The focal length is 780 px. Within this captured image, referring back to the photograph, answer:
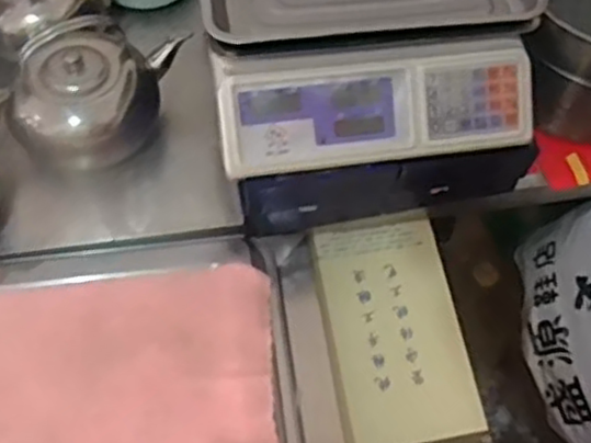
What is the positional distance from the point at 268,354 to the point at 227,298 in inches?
2.85

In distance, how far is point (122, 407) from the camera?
761 millimetres

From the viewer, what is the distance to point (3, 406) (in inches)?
29.67

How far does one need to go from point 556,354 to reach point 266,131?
0.518 metres

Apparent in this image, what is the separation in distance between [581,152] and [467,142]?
0.757ft

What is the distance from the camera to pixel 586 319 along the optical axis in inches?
39.02

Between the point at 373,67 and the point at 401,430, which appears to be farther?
the point at 401,430

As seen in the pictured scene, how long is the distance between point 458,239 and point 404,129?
20.12 inches

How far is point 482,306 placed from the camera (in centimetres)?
128.6

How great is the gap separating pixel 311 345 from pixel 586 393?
383mm

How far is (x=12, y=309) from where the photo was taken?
0.802 metres

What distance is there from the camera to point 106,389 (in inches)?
30.22

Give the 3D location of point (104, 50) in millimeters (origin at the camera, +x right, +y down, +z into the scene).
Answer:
(-216, -194, 891)

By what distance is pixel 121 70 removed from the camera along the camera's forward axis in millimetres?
897

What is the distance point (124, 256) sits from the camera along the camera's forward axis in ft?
2.772

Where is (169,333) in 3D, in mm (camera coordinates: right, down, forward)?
(-125, 112, 802)

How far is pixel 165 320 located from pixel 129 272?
2.63 inches

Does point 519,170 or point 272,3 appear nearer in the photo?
point 272,3

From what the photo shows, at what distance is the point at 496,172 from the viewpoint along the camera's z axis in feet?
2.978

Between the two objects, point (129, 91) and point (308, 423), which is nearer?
point (308, 423)

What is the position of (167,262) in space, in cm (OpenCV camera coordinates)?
(-13.4, 4.2, 83.5)
